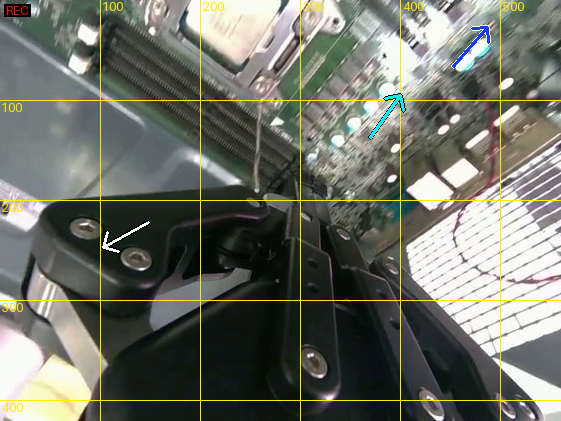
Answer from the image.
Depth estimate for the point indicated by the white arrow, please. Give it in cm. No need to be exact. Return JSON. {"result_cm": 7}
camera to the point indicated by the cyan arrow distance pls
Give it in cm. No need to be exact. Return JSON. {"result_cm": 20}
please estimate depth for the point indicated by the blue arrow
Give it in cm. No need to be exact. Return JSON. {"result_cm": 18}
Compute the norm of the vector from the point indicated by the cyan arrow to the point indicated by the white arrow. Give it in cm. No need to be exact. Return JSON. {"result_cm": 19}
